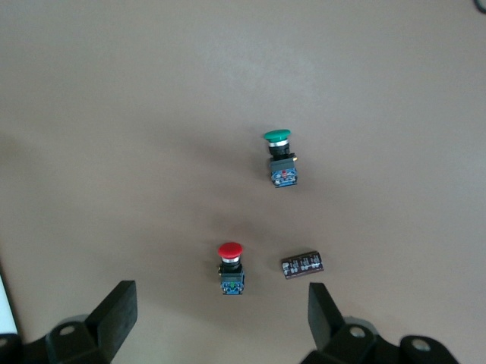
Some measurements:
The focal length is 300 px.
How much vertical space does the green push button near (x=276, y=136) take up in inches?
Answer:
1.2 inches
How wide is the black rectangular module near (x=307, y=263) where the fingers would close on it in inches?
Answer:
1.2 inches
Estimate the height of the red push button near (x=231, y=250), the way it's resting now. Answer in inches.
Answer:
1.3 inches
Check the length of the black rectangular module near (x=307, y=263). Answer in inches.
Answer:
2.4 inches
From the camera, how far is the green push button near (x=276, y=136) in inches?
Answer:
15.9 inches
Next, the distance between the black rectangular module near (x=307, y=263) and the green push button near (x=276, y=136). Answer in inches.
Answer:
8.0 inches
